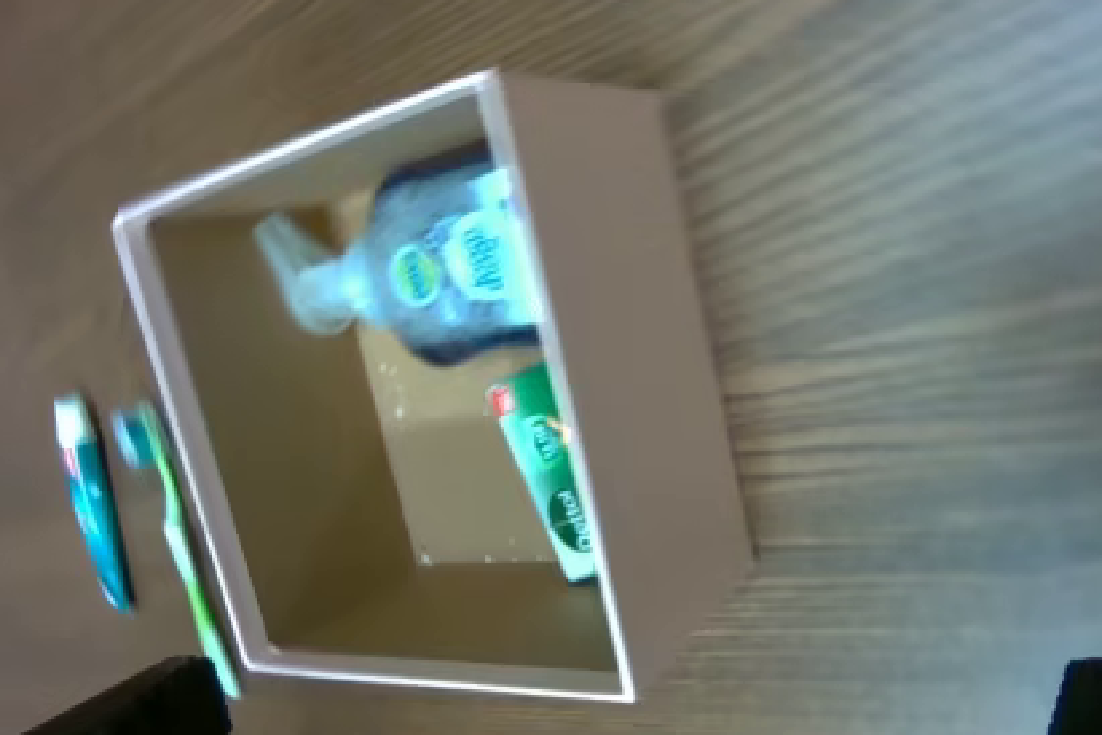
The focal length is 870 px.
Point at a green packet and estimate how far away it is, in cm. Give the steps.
Pixel: (521, 395)
Endpoints: (515, 377), (579, 579)
Span in the image = √((579 - 515)² + (579 - 377)²) = 212 px
True span ≈ 8.6 cm
Depth = focal length · true span / span in the image = 870 · 8.6 / 212 = 35.3 cm
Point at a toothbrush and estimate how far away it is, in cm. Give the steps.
Pixel: (76, 430)
Endpoints: (68, 395), (118, 609)
Span in the image = √((118 - 68)² + (609 - 395)²) = 220 px
True span ≈ 14.9 cm
Depth = focal length · true span / span in the image = 870 · 14.9 / 220 = 58.9 cm
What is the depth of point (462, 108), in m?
0.264
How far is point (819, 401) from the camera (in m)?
0.319
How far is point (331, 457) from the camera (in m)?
0.401
